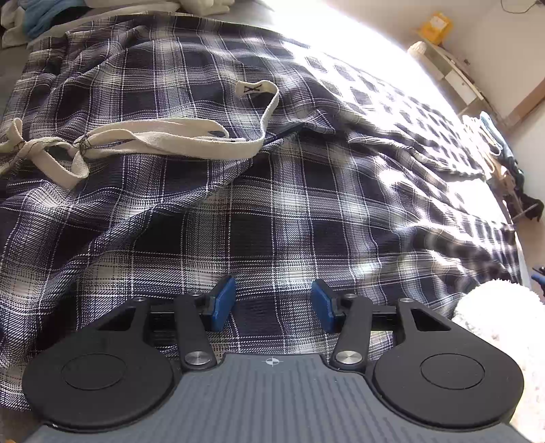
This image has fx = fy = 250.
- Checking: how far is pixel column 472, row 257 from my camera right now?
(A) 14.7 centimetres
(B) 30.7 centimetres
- B
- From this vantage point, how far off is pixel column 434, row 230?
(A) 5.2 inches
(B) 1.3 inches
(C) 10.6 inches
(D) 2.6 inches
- C
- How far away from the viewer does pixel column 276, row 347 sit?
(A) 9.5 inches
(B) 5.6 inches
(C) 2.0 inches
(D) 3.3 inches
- B
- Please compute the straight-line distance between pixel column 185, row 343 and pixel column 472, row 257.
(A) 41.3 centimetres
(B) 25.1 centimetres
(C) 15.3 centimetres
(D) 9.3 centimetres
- A
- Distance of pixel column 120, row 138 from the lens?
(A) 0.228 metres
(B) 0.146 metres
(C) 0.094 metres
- B
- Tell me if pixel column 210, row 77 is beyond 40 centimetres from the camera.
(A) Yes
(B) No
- B
